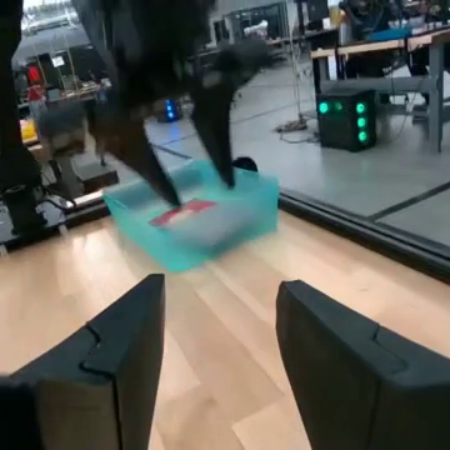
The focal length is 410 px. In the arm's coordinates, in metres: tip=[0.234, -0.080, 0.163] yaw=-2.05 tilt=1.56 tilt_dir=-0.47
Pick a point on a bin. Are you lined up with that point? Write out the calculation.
Bin: at (194, 219)
Where the gripper would land if lowered straight down: below the picture
Offset right in the picture ~ -0.028 m
Offset up in the picture ~ 0.362 m
Picture right, in the arm's axes = (cos(yaw), sin(yaw)) = (cos(-2.05), sin(-2.05)) = (-0.461, -0.887)
Picture up, in the arm's axes = (-sin(yaw), cos(yaw)) = (0.887, -0.461)
Move = offset right * picture right + offset up * picture up = -0.028 * (-0.461, -0.887) + 0.362 * (0.887, -0.461) = (0.334, -0.142) m
Target = tip + move = (0.234, -0.080) + (0.334, -0.142) = (0.568, -0.222) m
Distance to move = sqrt(0.334**2 + (-0.142)**2) = 0.363 m
Lined up (within 0.02 m)? 0.363 >= 0.02, so no
